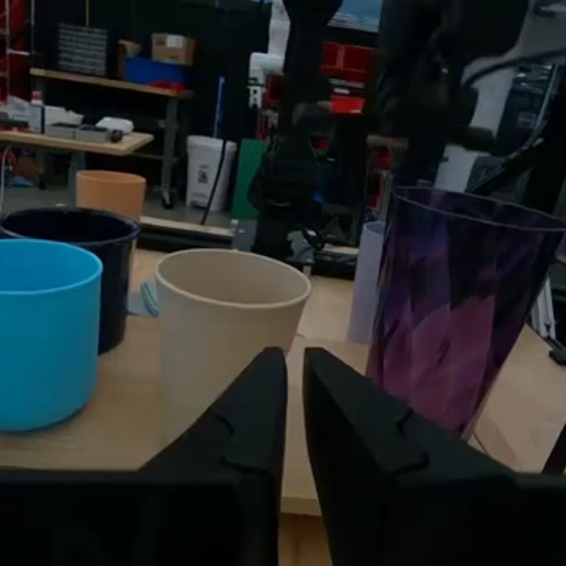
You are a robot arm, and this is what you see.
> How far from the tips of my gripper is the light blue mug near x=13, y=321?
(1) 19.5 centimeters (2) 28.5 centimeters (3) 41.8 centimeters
(1) 19.5 centimeters
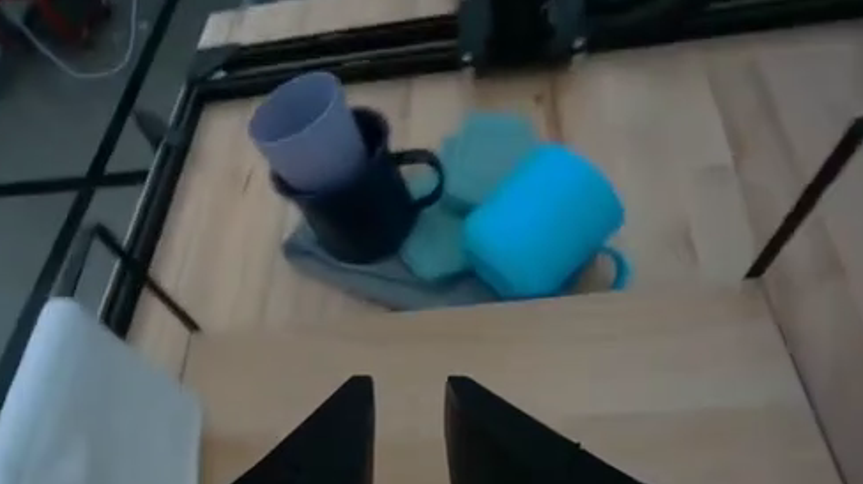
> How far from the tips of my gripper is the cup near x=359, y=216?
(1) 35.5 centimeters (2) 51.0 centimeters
(1) 35.5 centimeters
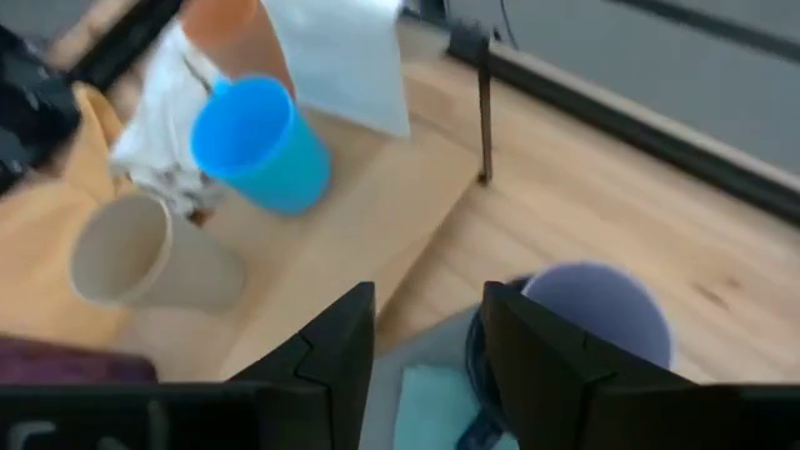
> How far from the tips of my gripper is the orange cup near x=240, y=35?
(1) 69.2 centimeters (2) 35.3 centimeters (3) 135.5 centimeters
(2) 35.3 centimeters
